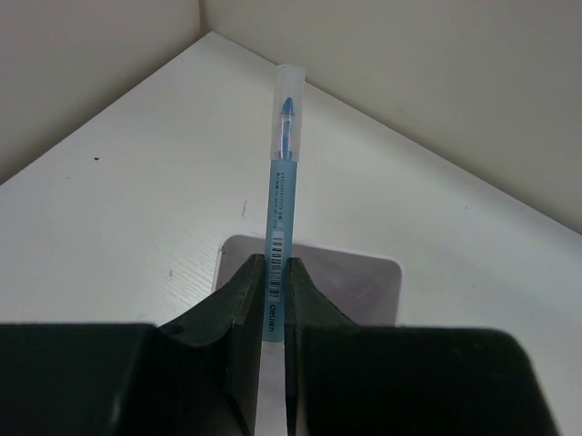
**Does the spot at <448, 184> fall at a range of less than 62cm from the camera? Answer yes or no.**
yes

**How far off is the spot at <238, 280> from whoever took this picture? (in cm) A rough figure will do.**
11

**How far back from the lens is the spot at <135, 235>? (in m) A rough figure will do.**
0.31

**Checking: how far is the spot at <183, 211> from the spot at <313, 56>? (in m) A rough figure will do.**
0.23

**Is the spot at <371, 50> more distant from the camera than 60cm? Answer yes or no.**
no

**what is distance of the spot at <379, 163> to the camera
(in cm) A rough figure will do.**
38

